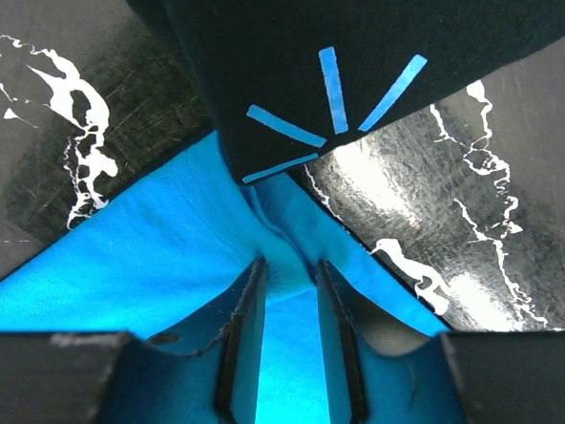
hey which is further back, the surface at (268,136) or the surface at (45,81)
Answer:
The surface at (45,81).
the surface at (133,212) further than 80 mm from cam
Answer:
Yep.
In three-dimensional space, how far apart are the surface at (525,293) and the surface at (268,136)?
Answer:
About 146 mm.
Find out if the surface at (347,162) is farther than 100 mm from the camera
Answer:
Yep.
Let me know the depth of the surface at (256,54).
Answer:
About 75 mm.
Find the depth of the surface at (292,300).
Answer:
About 161 mm.
